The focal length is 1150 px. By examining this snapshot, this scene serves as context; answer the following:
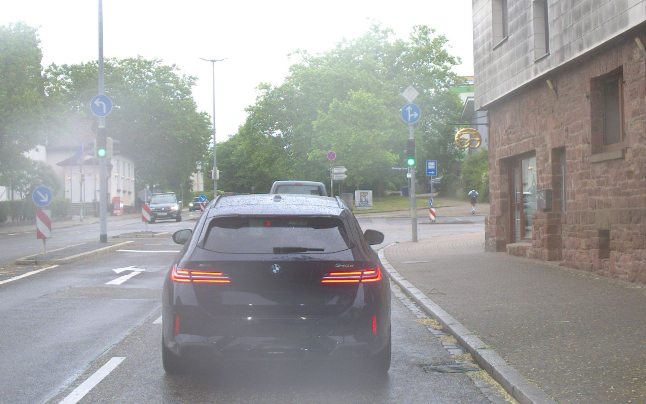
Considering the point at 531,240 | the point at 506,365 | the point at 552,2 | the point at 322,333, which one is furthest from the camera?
the point at 531,240

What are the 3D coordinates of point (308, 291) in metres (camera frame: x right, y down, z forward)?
(-0.09, 0.69, 8.61)

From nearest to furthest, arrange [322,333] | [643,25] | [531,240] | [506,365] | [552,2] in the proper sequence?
[322,333], [506,365], [643,25], [552,2], [531,240]

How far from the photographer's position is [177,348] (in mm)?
8604

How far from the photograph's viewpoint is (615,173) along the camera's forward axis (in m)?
17.6

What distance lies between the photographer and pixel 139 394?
8.64m

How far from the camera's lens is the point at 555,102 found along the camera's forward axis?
21245 mm

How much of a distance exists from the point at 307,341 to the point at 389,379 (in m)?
0.67

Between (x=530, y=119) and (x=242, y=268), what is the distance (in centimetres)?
1550

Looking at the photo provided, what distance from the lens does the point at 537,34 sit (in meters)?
21.3

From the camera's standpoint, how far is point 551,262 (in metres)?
21.1

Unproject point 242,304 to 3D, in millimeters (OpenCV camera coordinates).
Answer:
(-584, 792, 8607)

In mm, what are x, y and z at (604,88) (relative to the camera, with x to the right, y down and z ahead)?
(4517, -1730, 18341)

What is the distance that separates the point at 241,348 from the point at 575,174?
13.3m

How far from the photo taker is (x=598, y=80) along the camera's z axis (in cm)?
1852

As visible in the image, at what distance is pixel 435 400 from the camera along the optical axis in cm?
856

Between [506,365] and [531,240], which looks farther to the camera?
[531,240]

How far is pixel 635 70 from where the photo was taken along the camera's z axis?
54.3 feet

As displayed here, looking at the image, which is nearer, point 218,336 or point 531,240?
point 218,336

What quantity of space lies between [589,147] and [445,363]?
9.45 metres

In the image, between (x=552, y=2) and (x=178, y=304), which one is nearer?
(x=178, y=304)

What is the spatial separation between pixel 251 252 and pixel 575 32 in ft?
38.2

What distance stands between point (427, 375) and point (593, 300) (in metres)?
6.08
